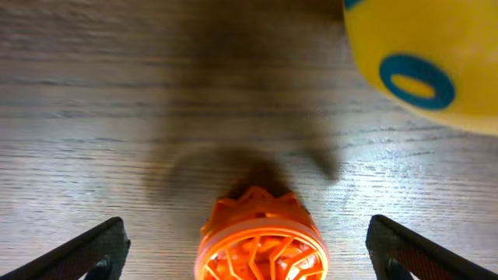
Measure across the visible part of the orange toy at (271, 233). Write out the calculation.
True size ≈ 4.6 cm
Edges: (201, 233), (319, 233)
Size in pixels = 319 - 201 = 118 px
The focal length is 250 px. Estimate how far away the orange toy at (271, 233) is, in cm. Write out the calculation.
Depth = focal length · true size / size in pixels = 250 · 4.6 / 118 = 9.7 cm
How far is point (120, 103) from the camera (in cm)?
8.9
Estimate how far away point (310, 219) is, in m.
0.102
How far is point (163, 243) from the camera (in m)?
0.120
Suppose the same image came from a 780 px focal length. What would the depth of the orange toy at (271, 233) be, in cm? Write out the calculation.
Depth = focal length · true size / size in pixels = 780 · 4.6 / 118 = 30.4 cm
